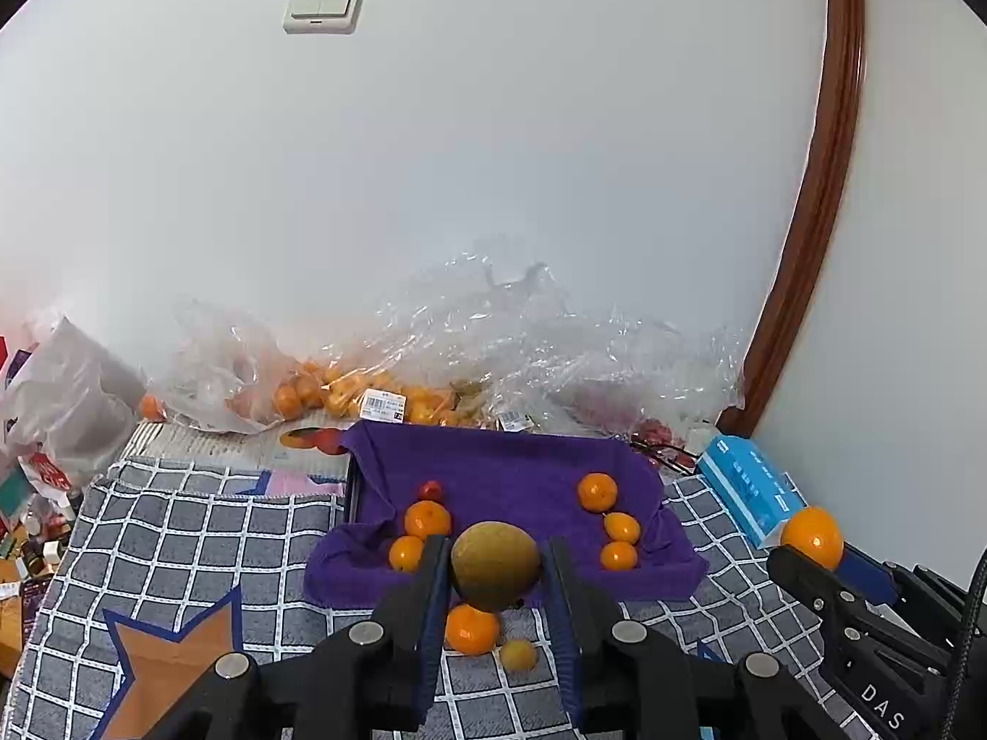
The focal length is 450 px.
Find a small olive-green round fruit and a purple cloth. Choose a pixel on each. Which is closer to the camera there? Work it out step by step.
Small olive-green round fruit: pixel (496, 560), depth ≈ 11.3 cm
Purple cloth: pixel (496, 476), depth ≈ 48.9 cm
Comparison: 11.3 < 48.9
Closer to the camera: small olive-green round fruit
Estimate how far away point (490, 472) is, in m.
0.492
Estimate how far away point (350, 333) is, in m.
0.507
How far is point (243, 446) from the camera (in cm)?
43.5
